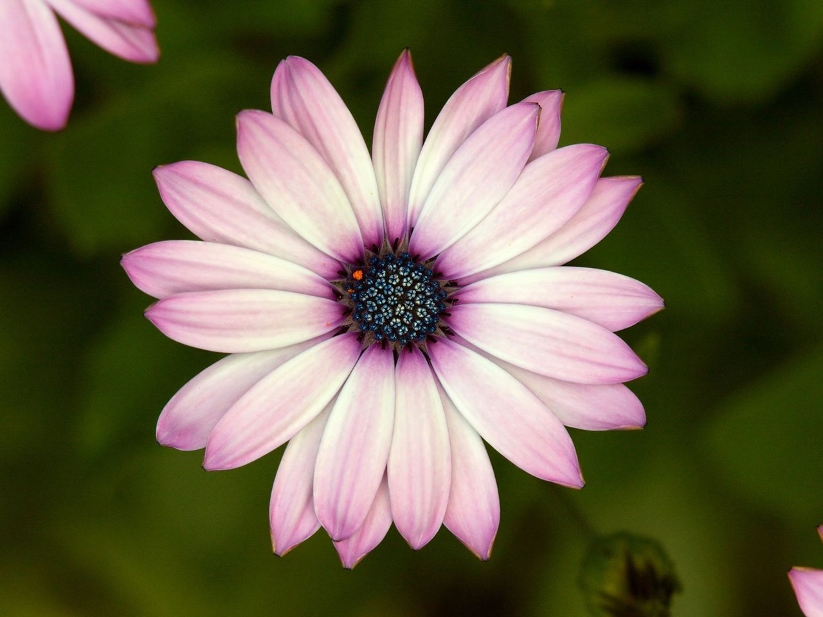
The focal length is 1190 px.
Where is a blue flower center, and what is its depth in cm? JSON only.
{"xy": [396, 299], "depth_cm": 14.4}
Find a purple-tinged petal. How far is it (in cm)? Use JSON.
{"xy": [216, 270], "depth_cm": 12.9}
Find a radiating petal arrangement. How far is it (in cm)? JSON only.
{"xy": [397, 306], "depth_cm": 14.3}
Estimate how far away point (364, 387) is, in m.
0.138
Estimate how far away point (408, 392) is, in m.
0.140
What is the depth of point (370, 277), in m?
0.144
